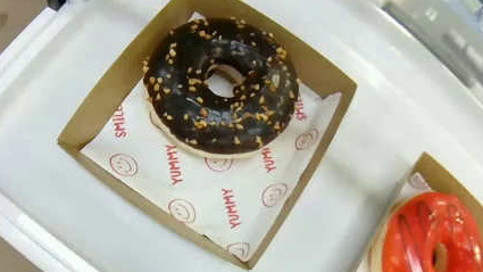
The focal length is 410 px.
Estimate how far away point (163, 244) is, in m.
0.245
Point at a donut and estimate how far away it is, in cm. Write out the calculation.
Pixel: (215, 125)
Endpoints: (146, 87), (298, 87)
Size in pixels = 298 - 146 = 152 px
Actual size: about 9.1 cm
Distance from the camera = focal length * actual size / size in pixels = 410 * 9.1 / 152 = 24.5 cm
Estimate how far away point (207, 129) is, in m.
0.224
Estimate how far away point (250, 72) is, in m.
0.235
